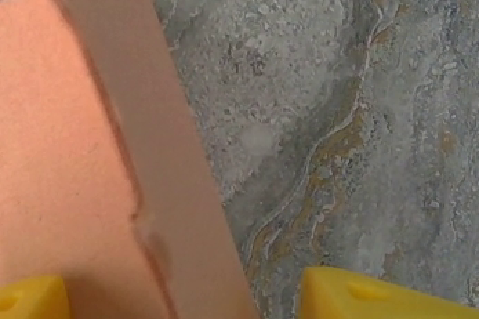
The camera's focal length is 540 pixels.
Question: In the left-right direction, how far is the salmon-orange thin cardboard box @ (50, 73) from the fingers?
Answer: Seen from the wrist camera, the salmon-orange thin cardboard box @ (50, 73) is offset from the fingertips by 2.2 centimeters left.

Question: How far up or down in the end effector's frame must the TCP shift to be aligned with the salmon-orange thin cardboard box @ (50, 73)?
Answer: The TCP, moving up or down in the gripper's own frame to center on the salmon-orange thin cardboard box @ (50, 73), needs to go 3.7 centimeters up.

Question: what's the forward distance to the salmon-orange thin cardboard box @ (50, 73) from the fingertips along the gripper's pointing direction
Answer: Counting only the direction the gripper points, the salmon-orange thin cardboard box @ (50, 73) is ahead of the jaw tips by 1.2 centimeters.

